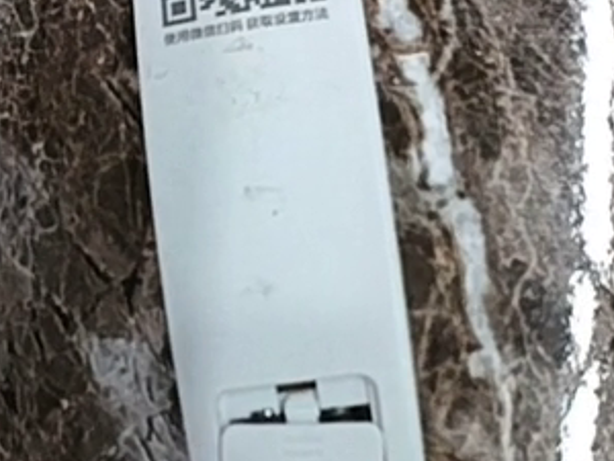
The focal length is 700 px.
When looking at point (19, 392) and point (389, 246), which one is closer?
point (389, 246)

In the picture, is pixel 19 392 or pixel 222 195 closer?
pixel 222 195

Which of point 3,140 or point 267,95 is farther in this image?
point 3,140

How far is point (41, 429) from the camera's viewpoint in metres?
0.124

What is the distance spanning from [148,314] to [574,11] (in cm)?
9.5

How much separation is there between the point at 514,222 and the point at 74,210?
7.9 centimetres

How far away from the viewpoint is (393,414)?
98 mm

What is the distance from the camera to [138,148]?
125mm

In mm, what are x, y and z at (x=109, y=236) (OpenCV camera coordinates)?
(-36, 1, 125)

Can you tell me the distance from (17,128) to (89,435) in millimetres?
60

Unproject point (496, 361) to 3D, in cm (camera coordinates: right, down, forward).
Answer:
(3.3, 2.2, 11.7)

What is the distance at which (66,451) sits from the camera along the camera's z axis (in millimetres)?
124

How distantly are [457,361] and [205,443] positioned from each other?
0.150 feet

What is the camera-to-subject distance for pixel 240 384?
0.100 meters

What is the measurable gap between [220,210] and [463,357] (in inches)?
1.94

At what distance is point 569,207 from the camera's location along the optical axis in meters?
0.117

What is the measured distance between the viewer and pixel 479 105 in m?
0.119

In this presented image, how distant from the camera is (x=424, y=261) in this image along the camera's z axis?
119 mm

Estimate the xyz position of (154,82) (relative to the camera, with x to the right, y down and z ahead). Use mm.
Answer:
(-23, -22, 103)

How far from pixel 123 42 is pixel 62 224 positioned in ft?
0.117

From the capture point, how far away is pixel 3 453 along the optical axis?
0.410 ft
